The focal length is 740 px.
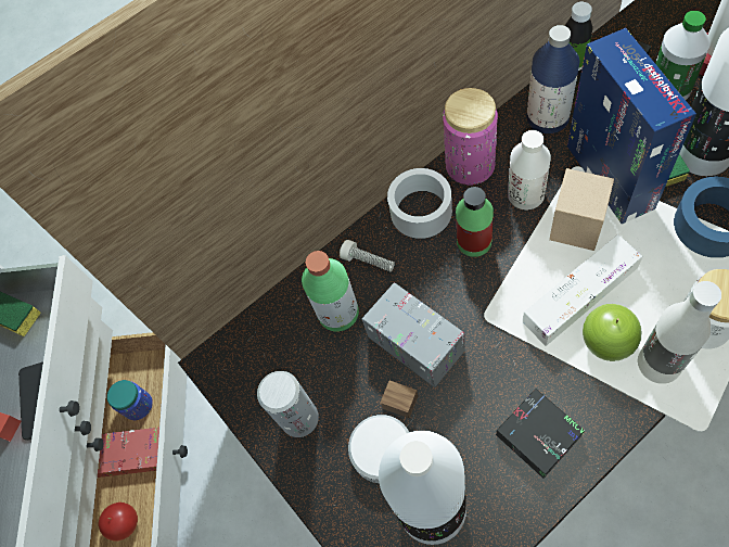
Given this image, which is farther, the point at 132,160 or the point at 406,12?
the point at 406,12

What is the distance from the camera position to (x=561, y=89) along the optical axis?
3.586ft

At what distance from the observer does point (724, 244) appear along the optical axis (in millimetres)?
1016

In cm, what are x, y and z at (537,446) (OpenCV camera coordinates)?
(22.5, 22.5, 94.4)

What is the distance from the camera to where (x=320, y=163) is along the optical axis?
1252 millimetres

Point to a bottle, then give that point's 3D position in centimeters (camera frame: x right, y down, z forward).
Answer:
[330,292], at (-4.5, 2.5, 97.6)

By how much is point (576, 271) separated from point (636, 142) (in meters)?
0.20

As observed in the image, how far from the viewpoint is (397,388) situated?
1003mm

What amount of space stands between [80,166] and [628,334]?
72.5 centimetres

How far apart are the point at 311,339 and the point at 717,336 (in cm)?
56.0

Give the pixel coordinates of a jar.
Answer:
(470, 136)

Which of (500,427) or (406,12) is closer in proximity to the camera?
(500,427)

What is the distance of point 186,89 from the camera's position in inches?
37.27

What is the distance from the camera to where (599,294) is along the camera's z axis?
1017 millimetres

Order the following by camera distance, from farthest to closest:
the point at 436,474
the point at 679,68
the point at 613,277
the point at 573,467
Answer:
the point at 679,68, the point at 613,277, the point at 573,467, the point at 436,474

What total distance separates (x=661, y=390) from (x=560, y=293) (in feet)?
0.61

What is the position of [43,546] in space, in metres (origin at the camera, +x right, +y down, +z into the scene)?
(-0.517, 0.442, 1.224)

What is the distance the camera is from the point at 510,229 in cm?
112.1

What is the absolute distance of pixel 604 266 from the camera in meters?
1.03

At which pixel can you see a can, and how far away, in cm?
(288, 404), 90.5 cm
